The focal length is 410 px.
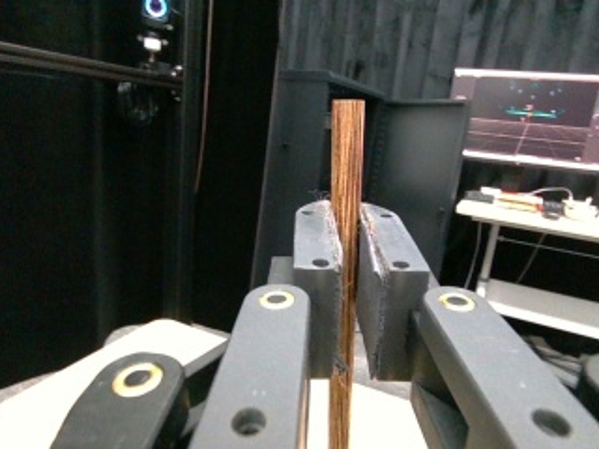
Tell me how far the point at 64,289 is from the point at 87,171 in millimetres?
364

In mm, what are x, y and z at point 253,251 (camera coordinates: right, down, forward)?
(-162, 97, 1457)

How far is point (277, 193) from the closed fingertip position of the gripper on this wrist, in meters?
1.50

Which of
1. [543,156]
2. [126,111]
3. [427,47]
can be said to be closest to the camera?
[126,111]

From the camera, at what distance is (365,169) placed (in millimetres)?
1972

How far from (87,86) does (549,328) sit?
215.7 cm

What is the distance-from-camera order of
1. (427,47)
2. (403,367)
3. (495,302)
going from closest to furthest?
(403,367)
(495,302)
(427,47)

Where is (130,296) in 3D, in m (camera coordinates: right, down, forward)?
(-0.599, 0.256, 1.454)

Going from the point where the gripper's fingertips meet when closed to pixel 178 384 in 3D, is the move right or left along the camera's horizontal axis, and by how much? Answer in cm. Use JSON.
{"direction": "left", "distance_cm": 2.8}

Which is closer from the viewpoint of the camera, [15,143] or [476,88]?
[15,143]

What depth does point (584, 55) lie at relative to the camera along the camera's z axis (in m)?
1.60

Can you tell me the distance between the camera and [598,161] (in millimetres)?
1464

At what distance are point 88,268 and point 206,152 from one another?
54.3 centimetres

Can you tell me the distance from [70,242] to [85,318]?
0.27 meters

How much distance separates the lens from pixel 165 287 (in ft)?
5.08

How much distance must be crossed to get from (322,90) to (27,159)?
0.94 m

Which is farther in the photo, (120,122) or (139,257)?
(139,257)

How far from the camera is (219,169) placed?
1.45 m

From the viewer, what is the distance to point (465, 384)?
0.06 m

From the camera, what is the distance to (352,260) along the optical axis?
0.10 m

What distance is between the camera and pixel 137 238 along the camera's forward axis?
4.683ft

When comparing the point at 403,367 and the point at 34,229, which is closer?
the point at 403,367

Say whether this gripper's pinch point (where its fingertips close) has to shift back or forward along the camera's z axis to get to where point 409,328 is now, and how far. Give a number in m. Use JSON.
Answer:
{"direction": "back", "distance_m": 0.033}

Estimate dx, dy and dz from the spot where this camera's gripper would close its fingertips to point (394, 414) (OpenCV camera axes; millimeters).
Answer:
(108, 233, 395)

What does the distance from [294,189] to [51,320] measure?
2.983 feet

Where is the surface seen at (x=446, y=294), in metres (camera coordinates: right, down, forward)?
(0.027, 0.013, 0.074)

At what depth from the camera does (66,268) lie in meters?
1.24
